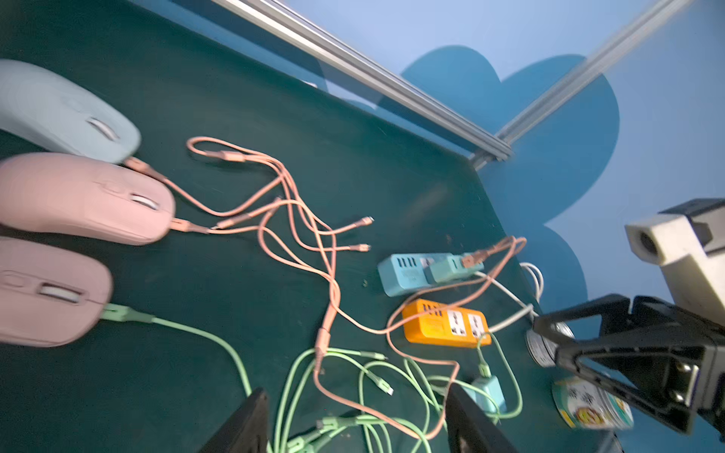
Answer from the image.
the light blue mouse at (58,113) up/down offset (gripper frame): 3.4 in up
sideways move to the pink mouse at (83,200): 7.9 in left
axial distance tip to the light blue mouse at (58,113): 6.5 in
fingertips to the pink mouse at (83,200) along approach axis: 4.6 in
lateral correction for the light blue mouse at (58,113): 9.5 in left
